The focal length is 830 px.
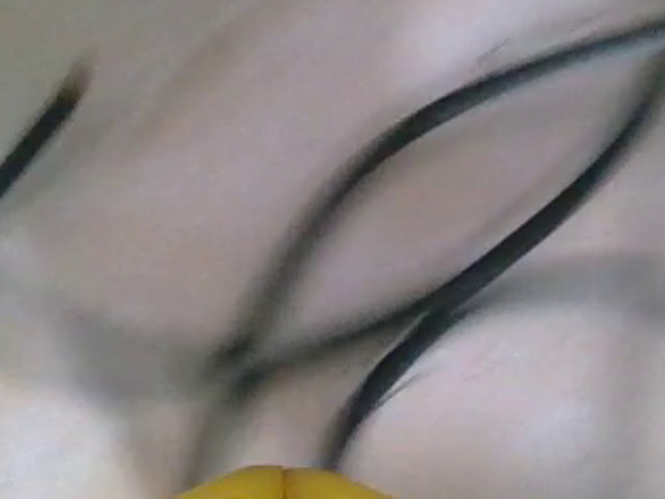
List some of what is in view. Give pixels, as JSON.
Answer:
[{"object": "black strand", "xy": [502, 229]}]

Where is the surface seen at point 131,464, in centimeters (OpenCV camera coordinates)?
(-2.5, 2.6, 10.0)

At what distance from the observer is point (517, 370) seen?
107 millimetres

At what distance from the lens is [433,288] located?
0.108 metres

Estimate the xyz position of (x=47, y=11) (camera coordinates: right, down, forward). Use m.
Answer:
(-0.039, -0.033, 0.109)

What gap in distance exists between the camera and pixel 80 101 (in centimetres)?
10.7

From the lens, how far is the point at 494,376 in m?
0.107

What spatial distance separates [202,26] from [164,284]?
1.41 inches

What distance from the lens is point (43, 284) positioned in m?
0.103

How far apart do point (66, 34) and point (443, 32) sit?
5.2cm

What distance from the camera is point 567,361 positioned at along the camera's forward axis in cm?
10.8

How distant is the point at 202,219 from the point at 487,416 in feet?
0.144

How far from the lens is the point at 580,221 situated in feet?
0.367

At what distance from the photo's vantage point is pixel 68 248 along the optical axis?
0.340ft

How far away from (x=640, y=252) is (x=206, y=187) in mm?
58
